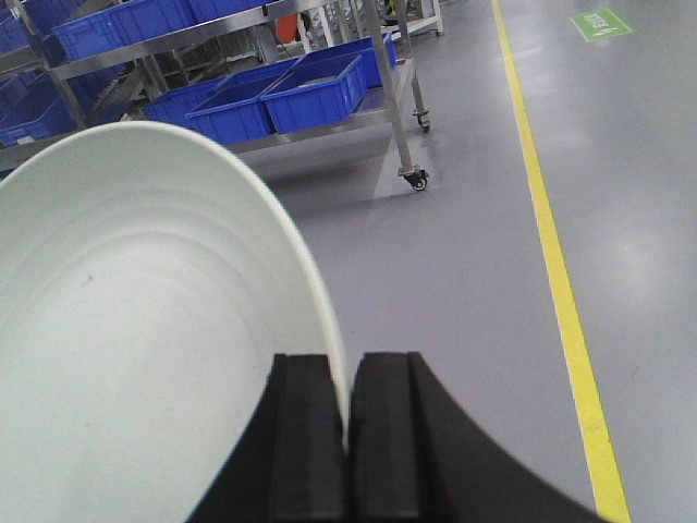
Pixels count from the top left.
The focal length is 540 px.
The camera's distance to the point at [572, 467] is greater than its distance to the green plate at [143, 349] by 91.9cm.
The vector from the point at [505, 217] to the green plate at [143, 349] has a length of 188.3cm.
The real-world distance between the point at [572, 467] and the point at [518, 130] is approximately 177.6cm.
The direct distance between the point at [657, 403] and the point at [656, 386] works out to 4.9cm.
